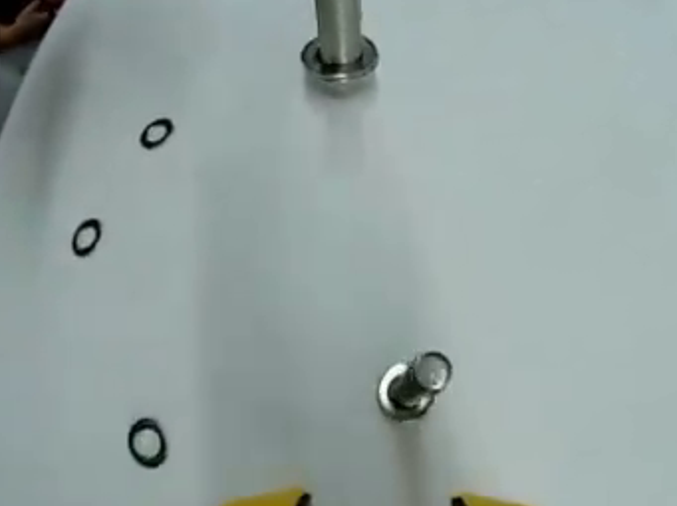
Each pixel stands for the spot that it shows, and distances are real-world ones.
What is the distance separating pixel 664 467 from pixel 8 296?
316 mm

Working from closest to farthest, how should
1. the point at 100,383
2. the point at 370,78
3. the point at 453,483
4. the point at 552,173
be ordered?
the point at 453,483 → the point at 100,383 → the point at 552,173 → the point at 370,78

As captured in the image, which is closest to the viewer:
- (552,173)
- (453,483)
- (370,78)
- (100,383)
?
(453,483)

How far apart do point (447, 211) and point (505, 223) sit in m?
0.024

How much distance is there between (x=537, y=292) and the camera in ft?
0.494

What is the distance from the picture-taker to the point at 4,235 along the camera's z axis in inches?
7.23

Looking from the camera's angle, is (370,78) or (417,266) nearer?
(417,266)

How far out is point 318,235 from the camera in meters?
0.165

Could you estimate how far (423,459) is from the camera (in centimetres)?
13.0

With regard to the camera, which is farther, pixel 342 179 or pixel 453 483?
pixel 342 179

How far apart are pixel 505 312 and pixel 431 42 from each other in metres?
0.153

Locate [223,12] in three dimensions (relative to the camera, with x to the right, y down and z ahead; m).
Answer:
(-0.075, -0.158, 0.235)

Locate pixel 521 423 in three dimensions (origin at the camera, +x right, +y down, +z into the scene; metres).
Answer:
(0.065, 0.060, 0.132)

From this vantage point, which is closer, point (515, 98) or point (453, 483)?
point (453, 483)

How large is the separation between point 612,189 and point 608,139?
32 mm

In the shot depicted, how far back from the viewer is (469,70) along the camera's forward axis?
19.9 centimetres

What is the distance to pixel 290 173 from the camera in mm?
178

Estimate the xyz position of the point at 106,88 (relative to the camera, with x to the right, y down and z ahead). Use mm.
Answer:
(-142, -106, 218)

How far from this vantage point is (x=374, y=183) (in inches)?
6.82

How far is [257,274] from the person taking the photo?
0.160 m

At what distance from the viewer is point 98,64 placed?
23.0 centimetres

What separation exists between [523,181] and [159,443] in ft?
0.601
